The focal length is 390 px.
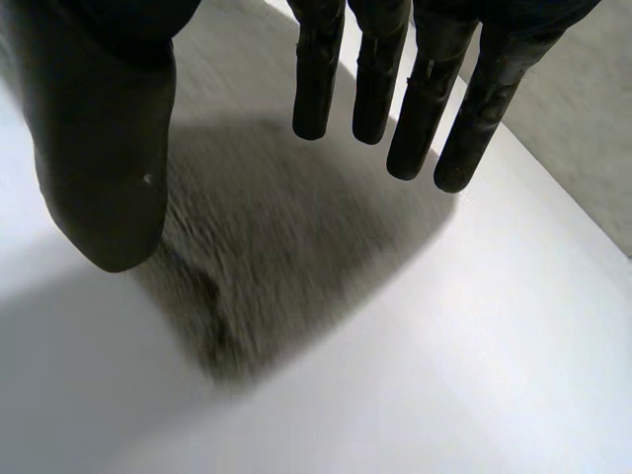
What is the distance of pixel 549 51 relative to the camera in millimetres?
567

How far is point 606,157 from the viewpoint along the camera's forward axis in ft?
1.866

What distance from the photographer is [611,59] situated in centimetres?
53.1

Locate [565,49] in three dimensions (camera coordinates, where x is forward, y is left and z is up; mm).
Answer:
(556, -365, 265)

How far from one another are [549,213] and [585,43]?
0.259m

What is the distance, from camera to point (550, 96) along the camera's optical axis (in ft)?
1.916

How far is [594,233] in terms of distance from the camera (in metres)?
0.563

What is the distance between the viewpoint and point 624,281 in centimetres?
50.2

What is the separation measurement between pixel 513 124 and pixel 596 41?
145mm

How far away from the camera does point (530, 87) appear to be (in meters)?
0.594

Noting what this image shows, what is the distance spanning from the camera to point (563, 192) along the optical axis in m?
0.596

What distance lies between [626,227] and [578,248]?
184 mm

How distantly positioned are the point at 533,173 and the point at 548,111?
0.374 feet

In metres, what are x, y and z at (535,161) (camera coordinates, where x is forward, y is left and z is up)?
(0.611, -0.353, 0.114)

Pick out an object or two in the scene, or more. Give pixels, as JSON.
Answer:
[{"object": "towel", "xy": [276, 248]}]
